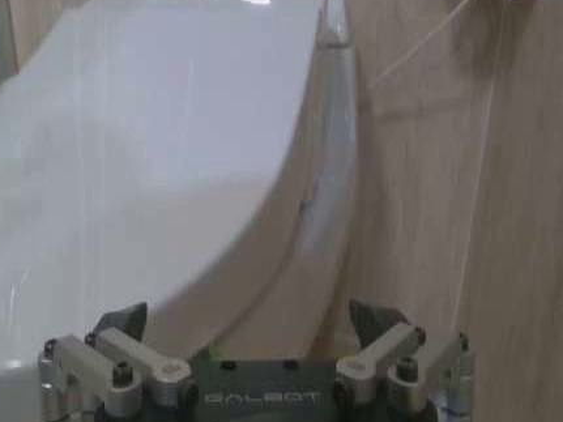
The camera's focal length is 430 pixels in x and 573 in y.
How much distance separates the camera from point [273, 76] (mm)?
446
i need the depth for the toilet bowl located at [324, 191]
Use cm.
55.7
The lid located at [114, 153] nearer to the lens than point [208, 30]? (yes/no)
Yes
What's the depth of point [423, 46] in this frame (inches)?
28.9
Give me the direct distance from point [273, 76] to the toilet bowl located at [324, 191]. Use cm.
15.5
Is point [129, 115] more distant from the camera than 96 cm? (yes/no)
No
